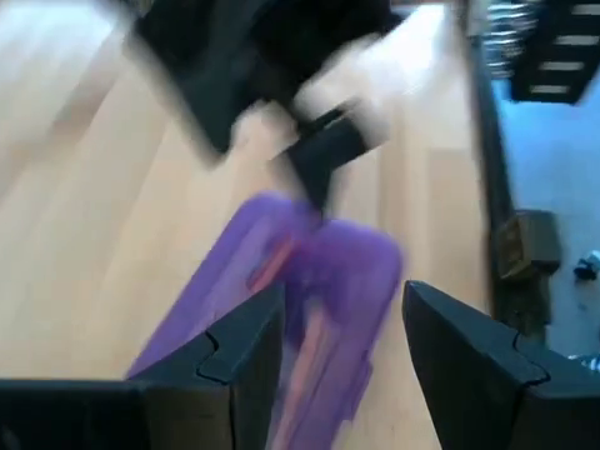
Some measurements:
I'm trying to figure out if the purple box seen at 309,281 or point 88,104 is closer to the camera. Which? The purple box seen at 309,281.
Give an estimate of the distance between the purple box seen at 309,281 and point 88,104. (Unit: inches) 14.8 in.
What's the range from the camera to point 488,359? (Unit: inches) 2.6 in.
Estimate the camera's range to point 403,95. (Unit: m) 0.473 m.
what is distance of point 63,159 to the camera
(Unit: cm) 45.6 cm.
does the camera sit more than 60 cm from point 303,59 No.
